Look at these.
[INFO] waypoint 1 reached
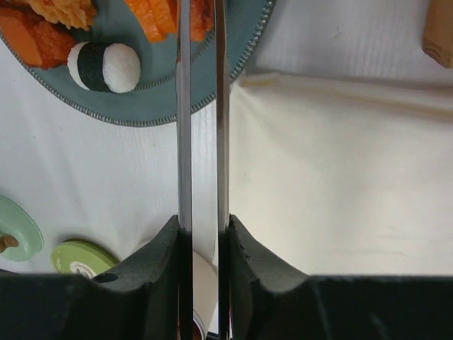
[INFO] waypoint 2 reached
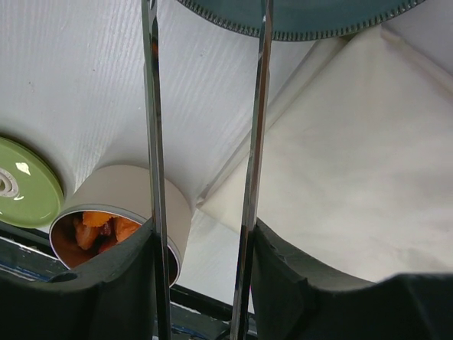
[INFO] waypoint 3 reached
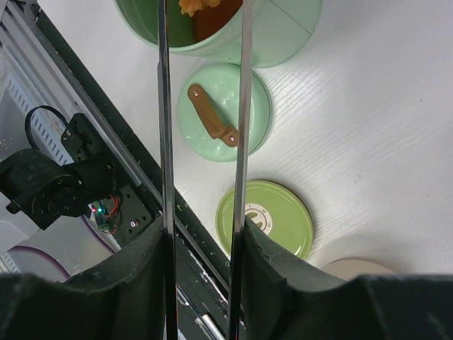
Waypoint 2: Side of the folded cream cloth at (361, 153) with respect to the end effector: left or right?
That's right.
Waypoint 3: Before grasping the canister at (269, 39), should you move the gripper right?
yes
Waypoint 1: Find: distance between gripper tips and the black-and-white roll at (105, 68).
0.121 m from the fingertips.
